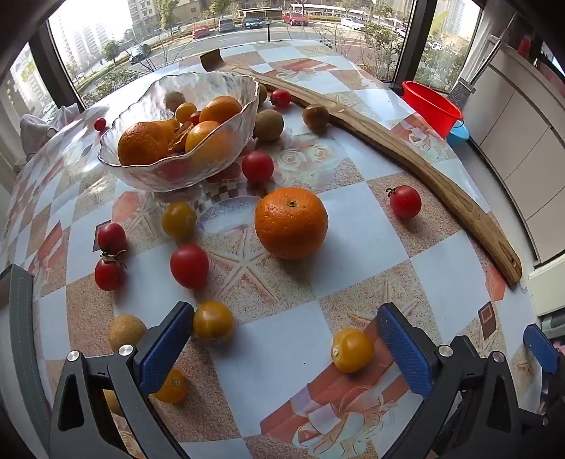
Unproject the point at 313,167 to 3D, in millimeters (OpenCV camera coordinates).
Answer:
(21, -54, 152)

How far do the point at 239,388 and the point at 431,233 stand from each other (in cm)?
15.1

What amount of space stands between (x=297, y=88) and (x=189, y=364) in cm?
26.7

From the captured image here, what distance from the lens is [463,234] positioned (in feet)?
0.404

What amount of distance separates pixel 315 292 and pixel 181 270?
7.1 centimetres

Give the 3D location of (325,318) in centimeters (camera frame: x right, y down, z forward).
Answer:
(2.1, 3.9, 10.5)

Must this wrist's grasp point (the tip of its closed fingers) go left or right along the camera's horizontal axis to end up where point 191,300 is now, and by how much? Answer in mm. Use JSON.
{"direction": "left", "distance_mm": 52}

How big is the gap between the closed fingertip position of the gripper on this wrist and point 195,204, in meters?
0.086

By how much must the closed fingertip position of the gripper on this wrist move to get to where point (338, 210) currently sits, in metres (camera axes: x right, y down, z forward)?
(0.034, -0.055, 0.004)

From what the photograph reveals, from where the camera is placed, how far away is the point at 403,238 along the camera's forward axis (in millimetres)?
124

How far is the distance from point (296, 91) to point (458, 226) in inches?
8.00

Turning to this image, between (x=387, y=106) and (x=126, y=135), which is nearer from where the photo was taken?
(x=126, y=135)

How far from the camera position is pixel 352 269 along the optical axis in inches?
4.61

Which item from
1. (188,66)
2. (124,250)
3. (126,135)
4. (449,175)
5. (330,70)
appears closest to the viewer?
(126,135)

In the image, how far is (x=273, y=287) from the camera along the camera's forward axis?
114 mm

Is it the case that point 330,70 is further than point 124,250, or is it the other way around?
point 330,70

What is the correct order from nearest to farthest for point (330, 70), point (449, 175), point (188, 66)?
1. point (449, 175)
2. point (330, 70)
3. point (188, 66)

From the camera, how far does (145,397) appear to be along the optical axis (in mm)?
46

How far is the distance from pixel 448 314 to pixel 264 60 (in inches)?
16.21

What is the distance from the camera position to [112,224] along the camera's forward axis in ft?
0.383

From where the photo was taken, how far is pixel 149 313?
10.6 centimetres

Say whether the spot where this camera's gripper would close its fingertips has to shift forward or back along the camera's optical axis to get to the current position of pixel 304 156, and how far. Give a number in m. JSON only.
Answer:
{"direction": "forward", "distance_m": 0.027}

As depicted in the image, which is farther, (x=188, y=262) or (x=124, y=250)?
(x=124, y=250)

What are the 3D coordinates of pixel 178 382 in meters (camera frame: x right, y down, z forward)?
(-0.053, 0.071, 0.084)

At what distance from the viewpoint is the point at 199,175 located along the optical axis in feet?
0.417

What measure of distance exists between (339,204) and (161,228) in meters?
0.121

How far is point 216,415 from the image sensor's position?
8.1 cm
